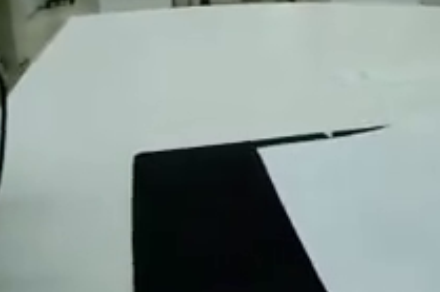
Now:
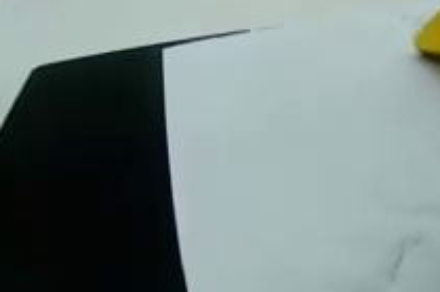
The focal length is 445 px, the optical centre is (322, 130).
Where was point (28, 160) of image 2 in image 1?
[176, 255]
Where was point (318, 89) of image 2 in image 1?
[401, 198]
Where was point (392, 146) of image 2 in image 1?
out of view
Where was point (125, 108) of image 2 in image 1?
[246, 208]
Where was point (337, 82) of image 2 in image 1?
[413, 192]
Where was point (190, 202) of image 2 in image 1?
out of view
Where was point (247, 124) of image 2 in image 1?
[357, 230]
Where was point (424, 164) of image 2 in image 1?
out of view
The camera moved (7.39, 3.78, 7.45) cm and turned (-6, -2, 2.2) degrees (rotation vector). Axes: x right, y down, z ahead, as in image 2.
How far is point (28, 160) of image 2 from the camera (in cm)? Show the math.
Match in image 1: (176, 255)
Lens distortion: too large to triangulate
Depth ~ 19.5 cm
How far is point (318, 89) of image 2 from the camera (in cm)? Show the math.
Match in image 1: (401, 198)
Lens distortion: small
Corrected for the turn = (401, 198) rotated by (6, 2, -2.2) degrees = (418, 148)
Parallax in x = 418 - 318 = 100 px
Pixels from centre = 418 - 322 = 96 px
Depth = (focal length * move right - pixels from centre * move ahead) / parallax = (445 * 7.39 - 96 * 7.45) / 100 = (3288.55 - 715.2) / 100 = 2573.35 / 100 = 25.7 cm
